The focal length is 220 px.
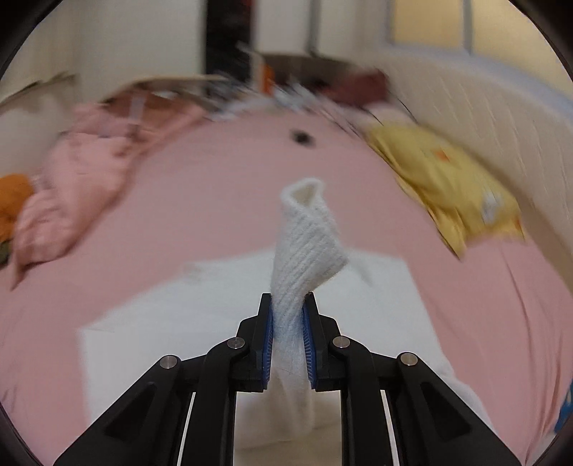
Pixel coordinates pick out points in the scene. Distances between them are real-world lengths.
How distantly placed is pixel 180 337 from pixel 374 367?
0.241m

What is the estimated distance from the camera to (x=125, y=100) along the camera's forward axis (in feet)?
2.032

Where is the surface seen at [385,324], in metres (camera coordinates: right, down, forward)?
(0.127, 0.105, 0.250)

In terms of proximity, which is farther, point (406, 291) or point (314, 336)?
point (406, 291)

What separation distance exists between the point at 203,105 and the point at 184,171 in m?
0.715

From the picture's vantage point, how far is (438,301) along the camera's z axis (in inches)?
11.04

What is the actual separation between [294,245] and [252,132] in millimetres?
836

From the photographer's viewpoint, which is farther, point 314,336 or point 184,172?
point 184,172

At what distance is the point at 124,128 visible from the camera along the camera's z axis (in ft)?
2.056

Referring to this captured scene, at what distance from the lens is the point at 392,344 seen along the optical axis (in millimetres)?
229

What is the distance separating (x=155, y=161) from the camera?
0.618 meters

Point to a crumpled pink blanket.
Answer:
(72, 186)

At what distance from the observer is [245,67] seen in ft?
3.441

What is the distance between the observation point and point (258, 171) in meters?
0.547

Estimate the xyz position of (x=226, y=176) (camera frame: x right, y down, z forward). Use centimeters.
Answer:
(-15.1, -16.8, 52.4)

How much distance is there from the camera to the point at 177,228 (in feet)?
1.254

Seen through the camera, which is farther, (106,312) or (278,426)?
(106,312)

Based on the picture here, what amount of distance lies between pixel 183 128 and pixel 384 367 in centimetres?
108.3
